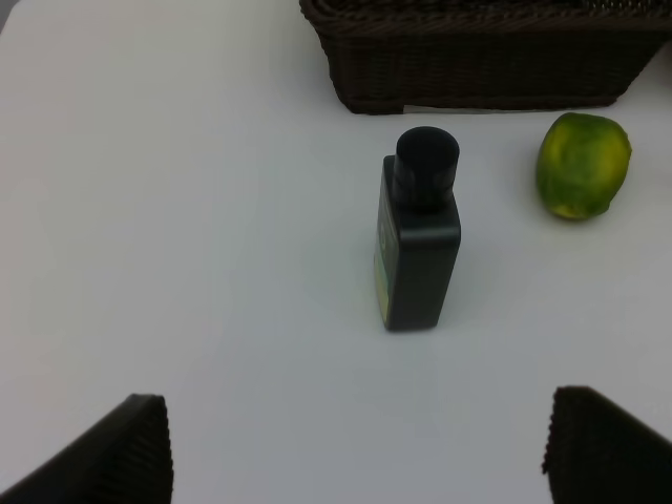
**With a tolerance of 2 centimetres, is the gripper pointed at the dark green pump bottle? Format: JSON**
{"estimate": false}

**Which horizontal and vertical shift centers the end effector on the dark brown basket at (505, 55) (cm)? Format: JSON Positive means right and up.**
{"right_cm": 12.0, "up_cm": 2.6}

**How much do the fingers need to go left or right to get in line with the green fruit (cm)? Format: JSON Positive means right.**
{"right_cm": 16.3}

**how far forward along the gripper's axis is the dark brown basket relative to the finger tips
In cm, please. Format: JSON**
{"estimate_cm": 39.2}

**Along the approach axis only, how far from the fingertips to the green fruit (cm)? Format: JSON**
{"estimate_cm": 32.3}

